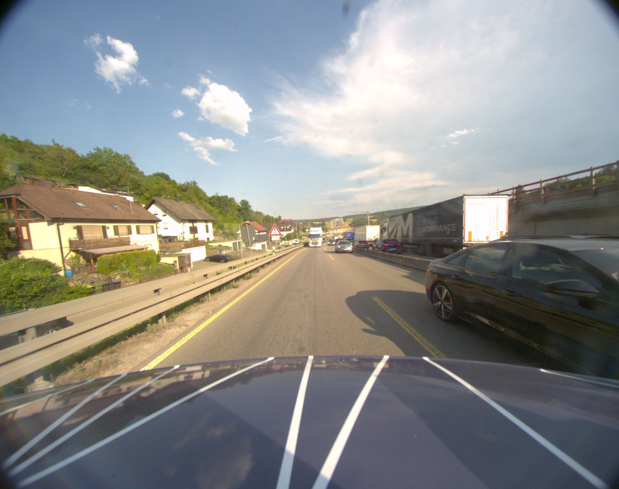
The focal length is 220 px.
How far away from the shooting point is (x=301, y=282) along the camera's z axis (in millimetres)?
9126

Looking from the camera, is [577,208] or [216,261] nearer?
[577,208]

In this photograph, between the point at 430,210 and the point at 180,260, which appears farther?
the point at 180,260

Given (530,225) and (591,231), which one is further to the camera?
(530,225)

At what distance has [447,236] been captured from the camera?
14.7 metres

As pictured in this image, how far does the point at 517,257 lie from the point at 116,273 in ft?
99.8

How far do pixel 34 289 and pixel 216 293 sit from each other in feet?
55.1

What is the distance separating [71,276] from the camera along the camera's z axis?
72.1ft

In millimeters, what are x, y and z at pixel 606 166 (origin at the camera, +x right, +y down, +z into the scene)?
(16057, -4181, 11902)

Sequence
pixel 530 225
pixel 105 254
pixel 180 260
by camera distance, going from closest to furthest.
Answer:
pixel 530 225 → pixel 105 254 → pixel 180 260

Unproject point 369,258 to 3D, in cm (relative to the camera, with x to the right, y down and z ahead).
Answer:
(486, 114, 1810)

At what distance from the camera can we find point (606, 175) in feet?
39.1

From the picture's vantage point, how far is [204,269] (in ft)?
111

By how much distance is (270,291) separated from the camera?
304 inches

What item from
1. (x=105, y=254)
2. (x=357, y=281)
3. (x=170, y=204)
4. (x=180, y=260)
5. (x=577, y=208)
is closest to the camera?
(x=357, y=281)

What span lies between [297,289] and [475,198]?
11934 millimetres

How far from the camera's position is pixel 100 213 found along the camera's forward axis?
26.1 meters

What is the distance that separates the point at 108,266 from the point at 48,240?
582 centimetres

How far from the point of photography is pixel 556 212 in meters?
14.6

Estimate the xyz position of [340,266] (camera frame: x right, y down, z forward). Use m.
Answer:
(1.93, 1.34, 13.86)

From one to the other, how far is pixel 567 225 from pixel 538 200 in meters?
2.37

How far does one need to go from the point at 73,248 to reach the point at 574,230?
1643 inches

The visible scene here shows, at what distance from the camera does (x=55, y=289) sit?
15918mm
